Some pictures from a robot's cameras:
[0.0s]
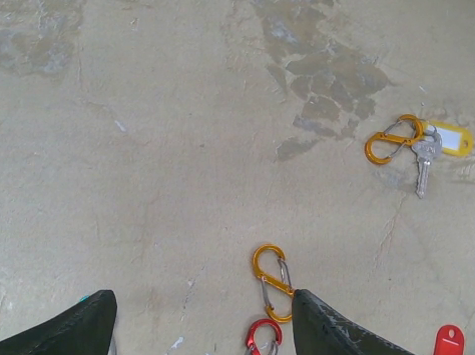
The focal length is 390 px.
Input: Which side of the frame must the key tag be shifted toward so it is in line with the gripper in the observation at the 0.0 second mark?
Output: Left.
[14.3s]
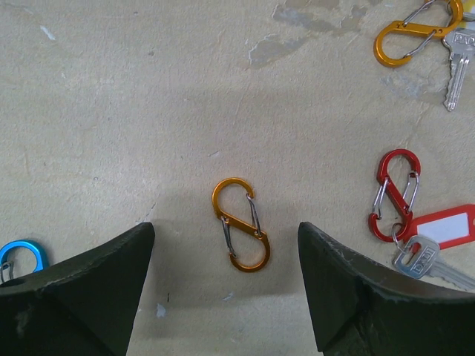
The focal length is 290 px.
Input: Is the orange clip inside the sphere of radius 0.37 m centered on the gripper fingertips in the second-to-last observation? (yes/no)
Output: Yes.
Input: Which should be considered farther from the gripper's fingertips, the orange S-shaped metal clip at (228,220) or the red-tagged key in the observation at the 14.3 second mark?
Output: The red-tagged key.
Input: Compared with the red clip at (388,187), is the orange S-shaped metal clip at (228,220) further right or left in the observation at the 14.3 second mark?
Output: Left.
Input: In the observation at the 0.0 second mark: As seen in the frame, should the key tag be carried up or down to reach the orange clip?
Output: Up.
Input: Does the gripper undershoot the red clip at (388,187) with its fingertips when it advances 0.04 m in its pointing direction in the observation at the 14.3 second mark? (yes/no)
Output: No.
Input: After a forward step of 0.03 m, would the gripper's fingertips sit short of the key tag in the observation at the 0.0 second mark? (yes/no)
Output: Yes.
